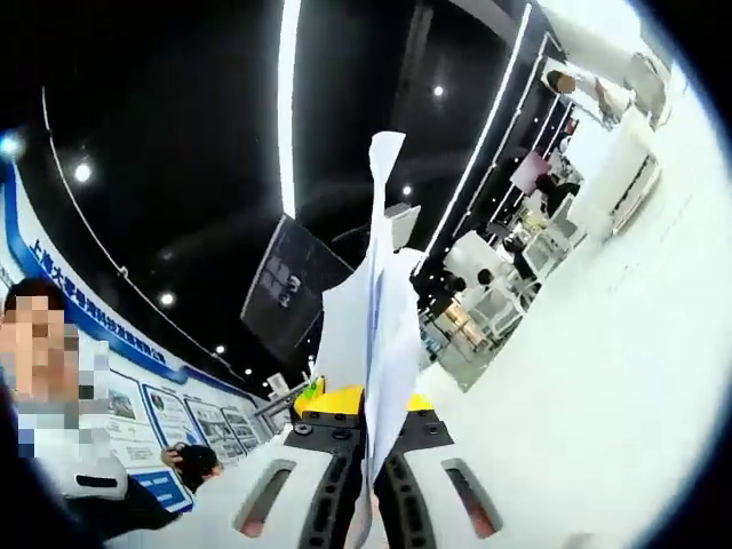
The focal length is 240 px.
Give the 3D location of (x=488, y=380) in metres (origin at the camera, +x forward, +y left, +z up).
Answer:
(0.536, -0.322, -0.270)

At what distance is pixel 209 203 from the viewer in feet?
6.075

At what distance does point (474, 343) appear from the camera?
193.03 inches

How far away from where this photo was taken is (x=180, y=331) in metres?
2.564

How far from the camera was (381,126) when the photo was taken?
2415 millimetres

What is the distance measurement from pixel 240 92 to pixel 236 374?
492.0 centimetres

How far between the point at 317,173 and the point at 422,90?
5.559 feet

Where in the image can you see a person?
(52,389)

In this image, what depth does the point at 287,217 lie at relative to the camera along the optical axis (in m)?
0.816

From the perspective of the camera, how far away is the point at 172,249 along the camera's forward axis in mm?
1859

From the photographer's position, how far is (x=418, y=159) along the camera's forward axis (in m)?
3.182

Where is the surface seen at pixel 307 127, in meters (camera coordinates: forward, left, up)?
(1.937, 0.572, 1.444)

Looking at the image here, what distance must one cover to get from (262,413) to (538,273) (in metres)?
5.310

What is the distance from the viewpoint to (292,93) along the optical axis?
4.003 feet

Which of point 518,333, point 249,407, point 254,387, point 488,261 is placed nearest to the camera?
point 518,333

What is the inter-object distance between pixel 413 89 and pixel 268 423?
6.585 metres

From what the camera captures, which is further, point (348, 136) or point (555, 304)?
point (348, 136)

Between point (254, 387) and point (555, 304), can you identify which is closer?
point (555, 304)
